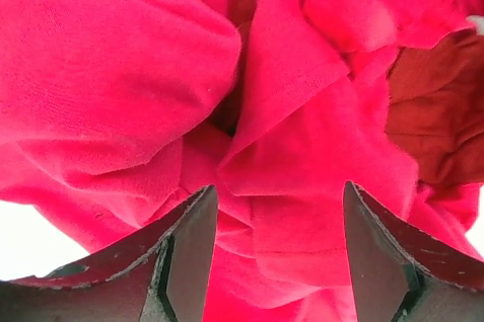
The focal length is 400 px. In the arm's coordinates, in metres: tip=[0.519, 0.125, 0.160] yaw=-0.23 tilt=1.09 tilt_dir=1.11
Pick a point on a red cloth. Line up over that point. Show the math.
Red cloth: at (90, 79)
Where the gripper would land: (250, 198)
Offset right in the image ~ -0.067 m
Offset up in the image ~ 0.040 m
Image right, in the arm's axes = (cos(yaw), sin(yaw)) = (cos(-0.23), sin(-0.23)) = (0.974, -0.228)
Image up, in the arm's axes = (-sin(yaw), cos(yaw)) = (0.228, 0.974)
Move = offset right * image right + offset up * image up = -0.067 * (0.974, -0.228) + 0.040 * (0.228, 0.974) = (-0.056, 0.054) m
Target = tip + move = (0.519, 0.125) + (-0.056, 0.054) = (0.463, 0.179) m
Distance to move = sqrt((-0.056)**2 + 0.054**2) = 0.078 m
Lined up before the move (within 0.02 m)? 0.078 >= 0.02, so no
